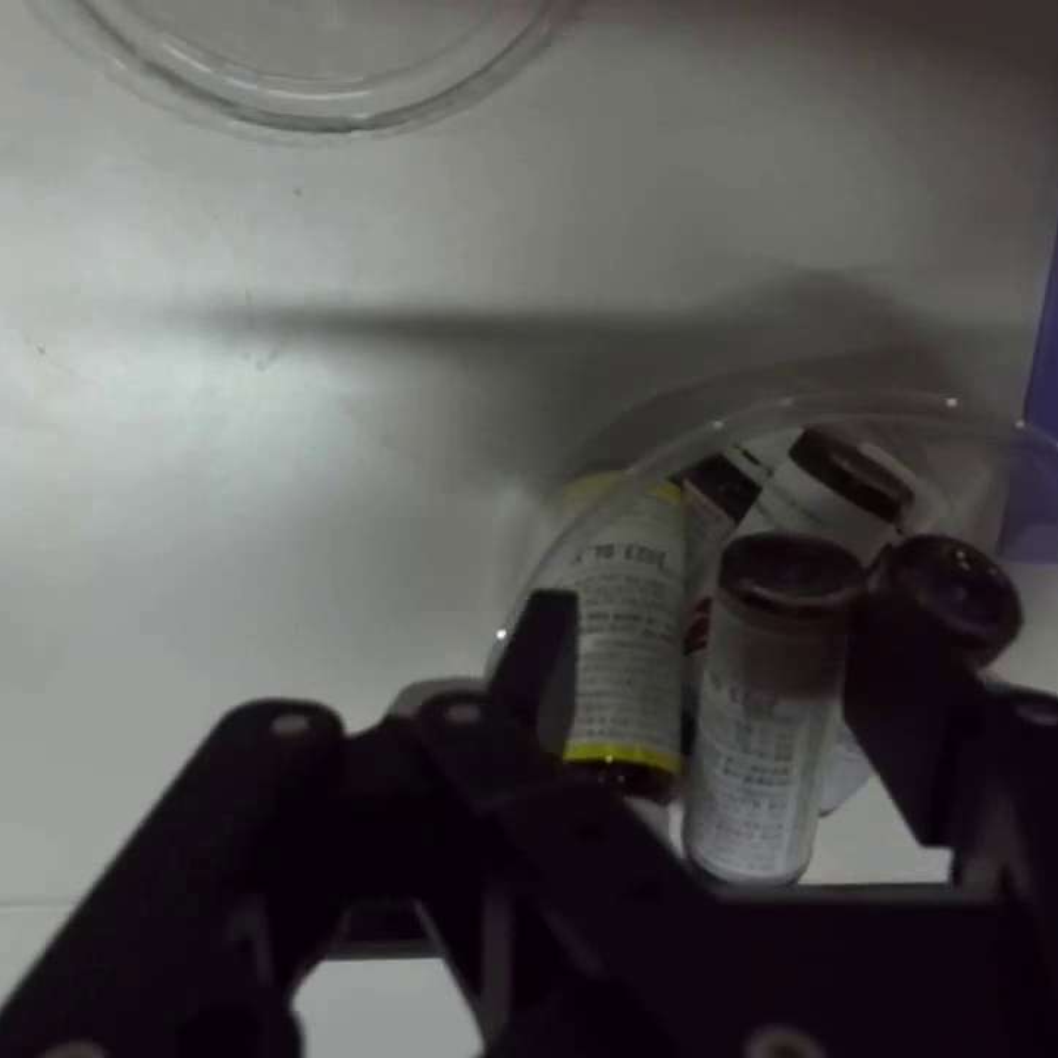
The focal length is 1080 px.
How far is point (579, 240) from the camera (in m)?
0.221
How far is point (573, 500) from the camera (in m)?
0.225
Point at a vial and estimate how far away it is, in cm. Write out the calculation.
Position in the image: (786, 592)
Opposite edges: (699, 697), (831, 719)
Span in the image = sqrt((831 - 699)^2 + (719 - 697)^2) = 134 px
Actual span ≈ 2.2 cm
Distance = focal length * actual span / span in the image = 1080 * 2.2 / 134 = 17.7 cm
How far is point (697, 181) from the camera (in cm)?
21.9
